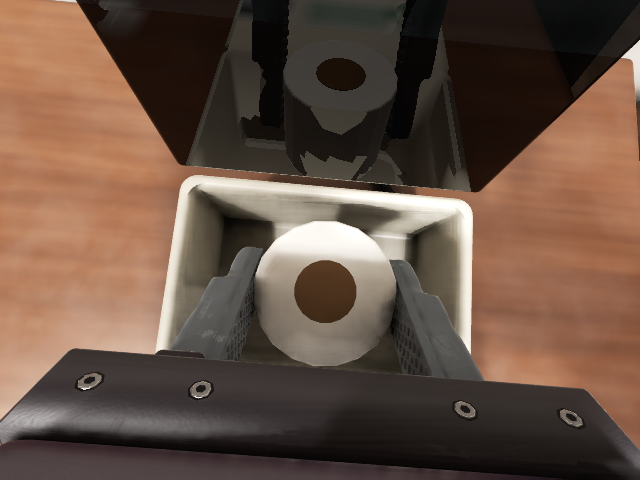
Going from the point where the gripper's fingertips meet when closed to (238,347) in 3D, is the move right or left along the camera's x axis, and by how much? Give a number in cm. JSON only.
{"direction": "left", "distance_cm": 2.9}

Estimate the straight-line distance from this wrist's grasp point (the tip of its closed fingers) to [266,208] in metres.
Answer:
0.057

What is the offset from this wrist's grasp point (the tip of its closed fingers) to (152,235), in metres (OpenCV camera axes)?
(-0.114, -0.018, 0.073)

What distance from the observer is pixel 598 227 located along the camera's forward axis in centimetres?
24.8

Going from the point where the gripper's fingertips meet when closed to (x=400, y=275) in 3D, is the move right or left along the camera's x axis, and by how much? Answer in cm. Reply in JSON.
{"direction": "right", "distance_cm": 3.1}

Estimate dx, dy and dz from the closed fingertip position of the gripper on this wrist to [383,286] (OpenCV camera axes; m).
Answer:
(0.023, 0.003, -0.027)

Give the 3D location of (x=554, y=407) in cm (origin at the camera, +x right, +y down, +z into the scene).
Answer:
(4.7, 3.3, 7.0)

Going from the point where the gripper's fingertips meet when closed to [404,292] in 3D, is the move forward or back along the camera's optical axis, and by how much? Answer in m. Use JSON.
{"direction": "back", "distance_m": 0.030}

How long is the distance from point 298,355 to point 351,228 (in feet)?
0.172

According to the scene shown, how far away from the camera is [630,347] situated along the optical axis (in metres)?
0.236

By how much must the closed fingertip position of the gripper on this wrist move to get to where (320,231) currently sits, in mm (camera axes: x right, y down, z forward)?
(-2, -18, -24)

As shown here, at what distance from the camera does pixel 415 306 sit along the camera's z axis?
0.124 metres

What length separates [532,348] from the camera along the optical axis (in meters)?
0.233

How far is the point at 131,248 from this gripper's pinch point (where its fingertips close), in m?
0.145

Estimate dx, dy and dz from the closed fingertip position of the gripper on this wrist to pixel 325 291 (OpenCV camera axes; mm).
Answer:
(0, 5, -28)

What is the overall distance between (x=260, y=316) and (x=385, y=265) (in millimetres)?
52

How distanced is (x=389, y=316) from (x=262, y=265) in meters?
0.052

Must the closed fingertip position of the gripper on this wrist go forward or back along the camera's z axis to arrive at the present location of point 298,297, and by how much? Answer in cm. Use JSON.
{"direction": "back", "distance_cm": 2.9}

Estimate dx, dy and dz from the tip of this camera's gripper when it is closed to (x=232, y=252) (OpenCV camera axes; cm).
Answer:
(-5.9, -0.7, 6.7)

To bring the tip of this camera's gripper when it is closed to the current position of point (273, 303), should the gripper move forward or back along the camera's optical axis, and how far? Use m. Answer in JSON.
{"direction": "back", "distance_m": 0.029}
